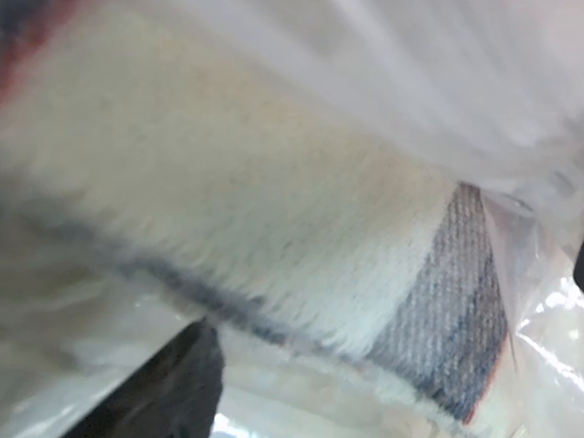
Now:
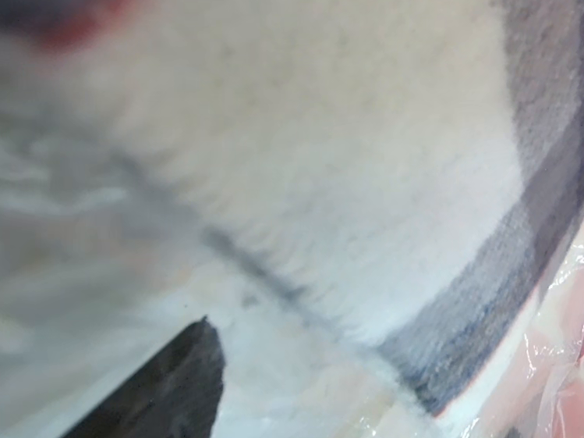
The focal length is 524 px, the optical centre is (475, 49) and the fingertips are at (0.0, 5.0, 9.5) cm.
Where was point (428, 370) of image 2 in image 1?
[438, 374]
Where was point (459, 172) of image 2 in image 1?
[370, 169]
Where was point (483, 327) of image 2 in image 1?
[479, 319]
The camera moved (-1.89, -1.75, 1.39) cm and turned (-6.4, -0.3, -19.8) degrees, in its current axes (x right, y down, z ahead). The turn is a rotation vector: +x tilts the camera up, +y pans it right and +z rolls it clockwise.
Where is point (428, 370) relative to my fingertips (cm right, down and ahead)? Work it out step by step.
Same point in image 1: (438, 374)
Lens distortion: small
With the camera's turn undone = (438, 374) rotated by (6.4, 0.3, 19.8) degrees = (351, 270)
Disparity in y = 270 - 370 = -100 px
Pixels from centre = 270 - 49 = 221 px
Depth = (focal length × move down - pixels from centre × move ahead) / disparity = (524 × (-1.75) - 221 × 1.39) / (-100) = (-917 - 307.19) / (-100) = -1224.19 / (-100) = 12.2 cm
Right of the camera ≈ -1.1 cm
Down from the camera ≈ 7.0 cm
Offset = (right, down, depth) - fingertips = (-1.1, 7.0, 12.2) - (0.0, 5.0, 9.5) = (-1.1, 2.0, 2.7) cm
Would closing now pinch that exact spot? no
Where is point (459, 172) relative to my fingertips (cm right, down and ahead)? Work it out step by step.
Same point in image 1: (370, 169)
Lens distortion: small
With the camera's turn undone = (370, 169) rotated by (6.4, 0.3, 19.8) degrees = (350, 69)
Disparity in x = 350 - 459 = -109 px
Pixels from centre = 350 - 475 = -125 px
Depth = (focal length × move right - pixels from centre × move ahead) / disparity = (524 × (-1.89) - (-125) × 1.39) / (-109) = (-990.36 - (-173.75)) / (-109) = -816.61 / (-109) = 7.5 cm
Right of the camera ≈ -0.2 cm
Down from the camera ≈ 1.6 cm
Offset = (right, down, depth) - fingertips = (-0.2, 1.6, 7.5) - (0.0, 5.0, 9.5) = (-0.2, -3.4, -2.0) cm
Would closing now pinch that exact spot? no
